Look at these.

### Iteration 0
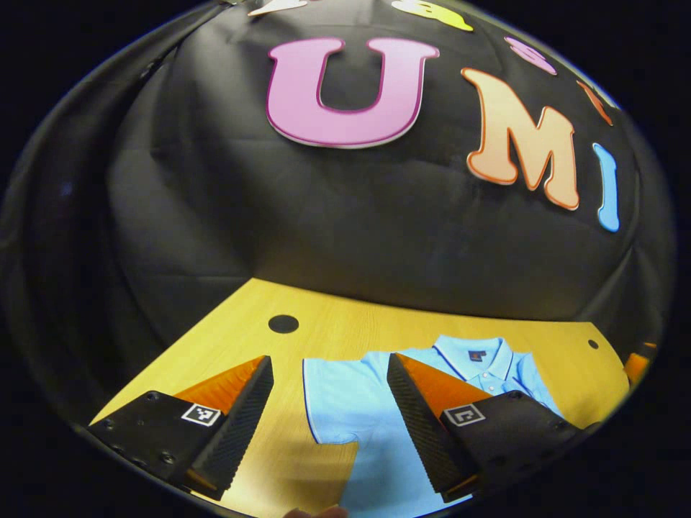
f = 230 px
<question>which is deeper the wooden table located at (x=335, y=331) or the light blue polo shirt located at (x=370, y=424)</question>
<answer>The wooden table</answer>

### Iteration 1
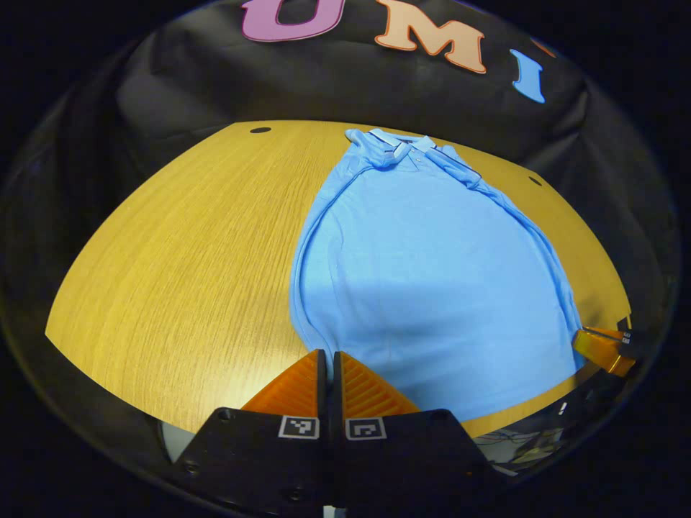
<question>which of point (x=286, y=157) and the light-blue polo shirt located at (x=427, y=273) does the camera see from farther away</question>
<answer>Point (x=286, y=157)</answer>
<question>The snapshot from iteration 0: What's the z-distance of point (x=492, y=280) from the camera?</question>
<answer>Around 414 mm</answer>
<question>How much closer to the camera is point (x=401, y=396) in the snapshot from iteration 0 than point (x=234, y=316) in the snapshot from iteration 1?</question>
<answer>42 mm</answer>
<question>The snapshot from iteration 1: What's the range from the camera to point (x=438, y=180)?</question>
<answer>Around 338 mm</answer>
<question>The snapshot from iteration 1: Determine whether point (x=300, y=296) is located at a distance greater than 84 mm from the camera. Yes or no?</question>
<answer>Yes</answer>
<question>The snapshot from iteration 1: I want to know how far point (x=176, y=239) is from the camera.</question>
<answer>Around 195 mm</answer>
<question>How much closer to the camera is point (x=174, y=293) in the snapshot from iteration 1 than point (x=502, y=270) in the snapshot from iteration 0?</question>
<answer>245 mm</answer>
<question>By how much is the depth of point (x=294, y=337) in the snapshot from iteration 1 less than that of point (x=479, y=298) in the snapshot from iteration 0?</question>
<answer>289 mm</answer>
